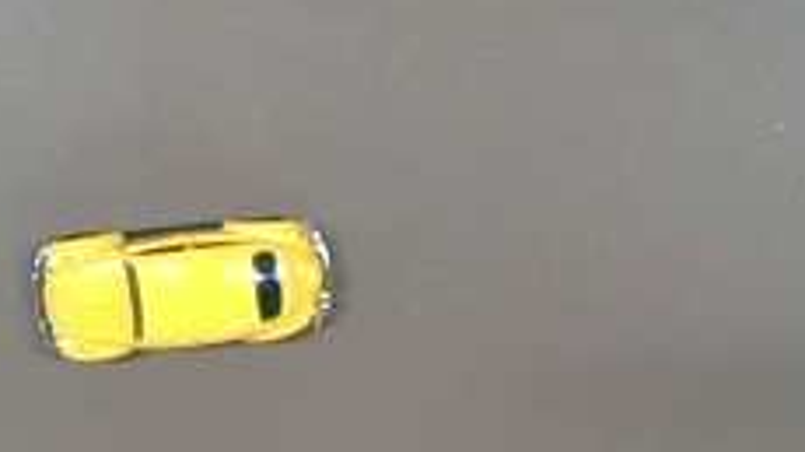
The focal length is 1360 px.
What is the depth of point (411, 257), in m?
0.53
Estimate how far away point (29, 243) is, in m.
0.53
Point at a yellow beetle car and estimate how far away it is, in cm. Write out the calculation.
Position in the image: (208, 282)
Edges: (38, 302), (331, 275)
Apparent size = √((331 − 38)² + (302 − 275)²) = 294 px
Actual size ≈ 11.0 cm
Depth = focal length × actual size ÷ apparent size = 1360 × 11.0 ÷ 294 = 50.9 cm
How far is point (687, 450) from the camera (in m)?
0.54
